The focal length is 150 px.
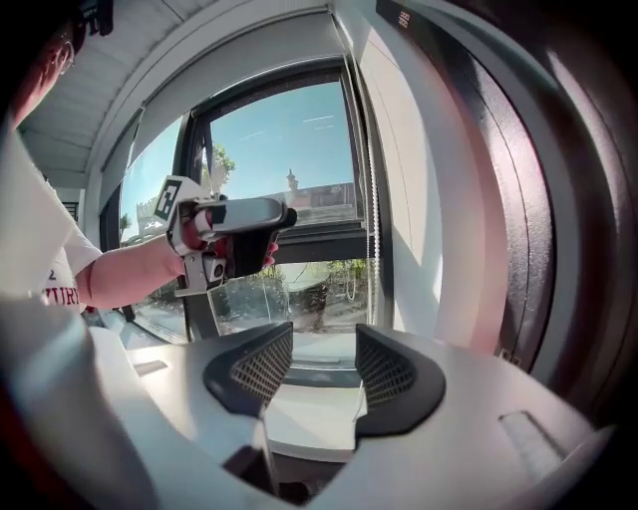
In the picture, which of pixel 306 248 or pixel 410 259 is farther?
pixel 306 248

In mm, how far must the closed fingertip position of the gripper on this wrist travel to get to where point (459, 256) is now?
232

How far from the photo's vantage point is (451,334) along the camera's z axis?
0.195 meters

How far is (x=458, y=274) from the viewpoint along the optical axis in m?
0.187

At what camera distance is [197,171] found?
0.598m

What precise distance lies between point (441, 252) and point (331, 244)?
339mm

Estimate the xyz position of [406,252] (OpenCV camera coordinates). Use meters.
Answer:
(0.205, 0.002, 0.346)

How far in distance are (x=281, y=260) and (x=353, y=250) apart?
0.833 feet

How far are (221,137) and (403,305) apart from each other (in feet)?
3.590

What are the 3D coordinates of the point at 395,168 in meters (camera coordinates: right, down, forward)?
(0.188, -0.218, 0.344)

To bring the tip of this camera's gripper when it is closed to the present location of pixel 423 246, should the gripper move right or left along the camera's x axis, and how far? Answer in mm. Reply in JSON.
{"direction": "right", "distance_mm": 197}

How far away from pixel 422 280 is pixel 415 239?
3.39 inches

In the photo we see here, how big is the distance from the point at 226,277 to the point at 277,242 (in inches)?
12.91

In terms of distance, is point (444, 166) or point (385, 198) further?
point (385, 198)

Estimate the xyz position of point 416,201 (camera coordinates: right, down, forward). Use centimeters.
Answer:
(18.6, -10.1, 26.7)

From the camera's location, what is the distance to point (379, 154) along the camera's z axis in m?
0.411

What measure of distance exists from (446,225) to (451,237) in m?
0.020

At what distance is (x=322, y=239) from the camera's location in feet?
1.630

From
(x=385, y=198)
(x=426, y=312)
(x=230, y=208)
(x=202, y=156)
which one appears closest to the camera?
(x=230, y=208)

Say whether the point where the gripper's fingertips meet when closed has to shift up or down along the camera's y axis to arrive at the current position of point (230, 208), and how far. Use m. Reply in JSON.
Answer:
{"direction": "up", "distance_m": 0.100}

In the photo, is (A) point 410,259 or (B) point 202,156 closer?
(A) point 410,259

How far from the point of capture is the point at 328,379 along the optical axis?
0.590 m

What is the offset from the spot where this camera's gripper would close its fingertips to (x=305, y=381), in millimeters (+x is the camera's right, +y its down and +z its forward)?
(-79, 563, 478)

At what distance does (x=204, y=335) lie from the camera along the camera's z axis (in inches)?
26.06

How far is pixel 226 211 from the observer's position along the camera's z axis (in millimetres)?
145

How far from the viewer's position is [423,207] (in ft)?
0.795

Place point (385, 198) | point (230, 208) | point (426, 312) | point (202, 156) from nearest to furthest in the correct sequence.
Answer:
point (230, 208), point (426, 312), point (385, 198), point (202, 156)
